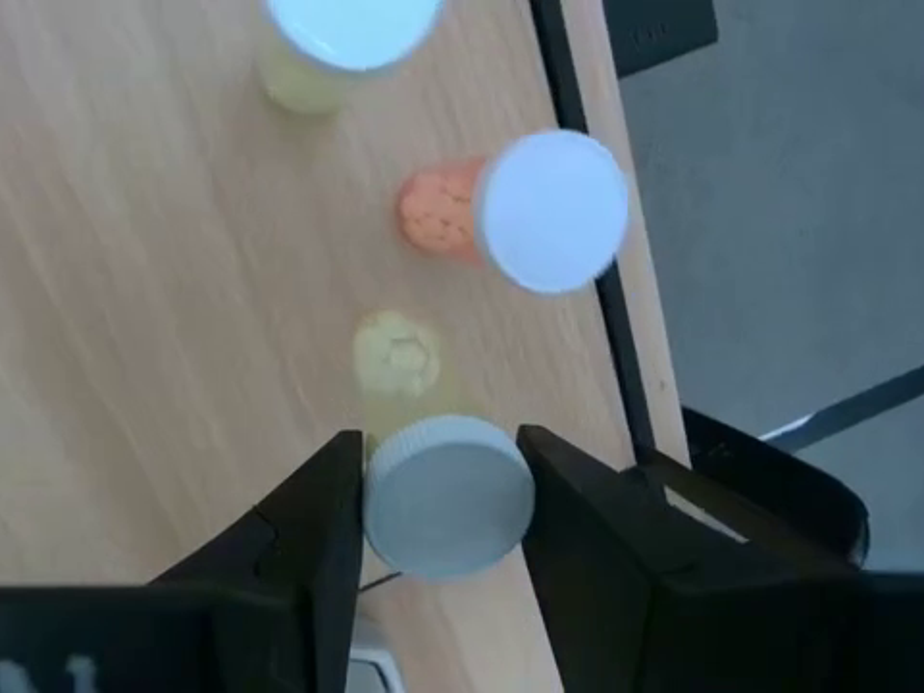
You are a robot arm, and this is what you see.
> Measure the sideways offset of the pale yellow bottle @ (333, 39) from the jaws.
left by 1.6 centimetres
